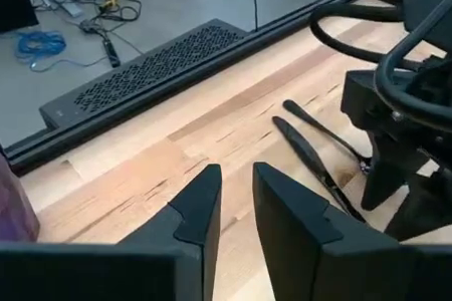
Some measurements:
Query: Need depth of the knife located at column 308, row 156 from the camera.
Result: 0.36 metres.
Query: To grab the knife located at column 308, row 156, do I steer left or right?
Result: Right.
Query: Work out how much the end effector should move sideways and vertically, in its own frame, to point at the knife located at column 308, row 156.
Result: Right 0.10 metres / down 0.10 metres.
